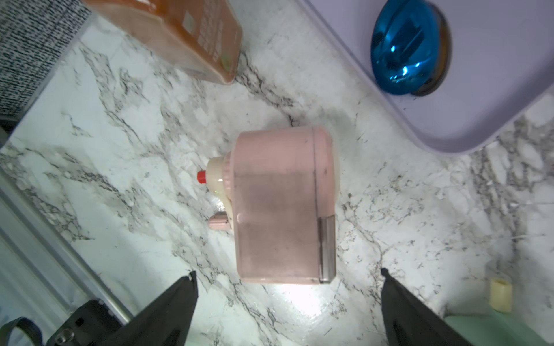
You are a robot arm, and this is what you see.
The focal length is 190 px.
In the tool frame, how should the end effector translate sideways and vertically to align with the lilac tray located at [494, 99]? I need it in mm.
To line the gripper up with the lilac tray located at [494, 99] in its own frame, it should move 151mm right and 72mm up.
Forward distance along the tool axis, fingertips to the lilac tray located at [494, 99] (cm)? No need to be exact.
To be level with the lilac tray located at [494, 99], the gripper must still advance 8cm.
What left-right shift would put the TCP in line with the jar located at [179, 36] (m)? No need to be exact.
Laterally, the jar located at [179, 36] lies away from the gripper tips by 0.05m left.
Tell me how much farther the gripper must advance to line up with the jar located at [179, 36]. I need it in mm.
Looking down the gripper's axis, the fingertips are behind the jar located at [179, 36] by 55mm.
